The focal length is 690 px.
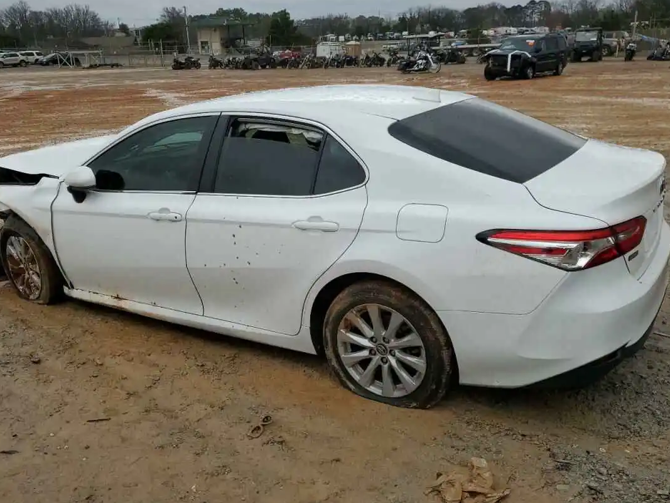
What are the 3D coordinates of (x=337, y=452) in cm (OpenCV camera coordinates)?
(1, 98, 335)

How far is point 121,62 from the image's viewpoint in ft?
206

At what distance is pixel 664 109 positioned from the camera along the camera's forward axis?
16012 mm

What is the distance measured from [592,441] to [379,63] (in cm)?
4710

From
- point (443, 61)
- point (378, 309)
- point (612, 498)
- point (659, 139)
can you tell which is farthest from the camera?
point (443, 61)

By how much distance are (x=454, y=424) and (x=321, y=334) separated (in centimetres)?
90

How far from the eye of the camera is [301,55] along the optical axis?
171 ft

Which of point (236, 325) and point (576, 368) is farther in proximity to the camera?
point (236, 325)

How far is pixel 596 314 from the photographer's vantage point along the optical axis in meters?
3.05

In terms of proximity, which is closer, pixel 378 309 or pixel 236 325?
pixel 378 309

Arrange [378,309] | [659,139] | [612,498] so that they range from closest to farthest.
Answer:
[612,498], [378,309], [659,139]

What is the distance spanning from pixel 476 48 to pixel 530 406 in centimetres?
5215

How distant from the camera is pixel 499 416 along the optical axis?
358 cm

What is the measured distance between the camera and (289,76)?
37303mm

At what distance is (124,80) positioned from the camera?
35952 mm

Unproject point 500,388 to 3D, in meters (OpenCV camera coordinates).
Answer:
(0.82, 0.68, 3.42)

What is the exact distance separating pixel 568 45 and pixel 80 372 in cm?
3455

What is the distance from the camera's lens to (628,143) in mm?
11807

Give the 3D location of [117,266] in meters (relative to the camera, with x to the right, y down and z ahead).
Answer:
(-1.43, 0.10, 4.56)

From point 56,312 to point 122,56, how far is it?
63844 mm

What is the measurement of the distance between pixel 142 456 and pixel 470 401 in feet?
5.64

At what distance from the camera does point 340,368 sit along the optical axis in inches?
149

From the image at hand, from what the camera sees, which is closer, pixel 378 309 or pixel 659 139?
pixel 378 309
